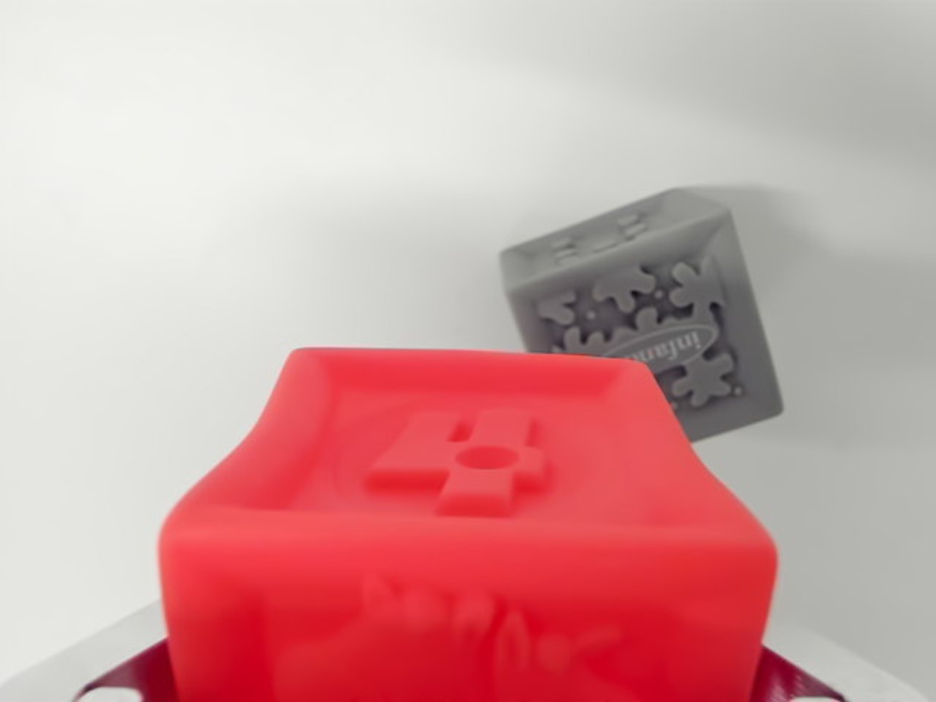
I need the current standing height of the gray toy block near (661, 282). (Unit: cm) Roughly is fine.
5
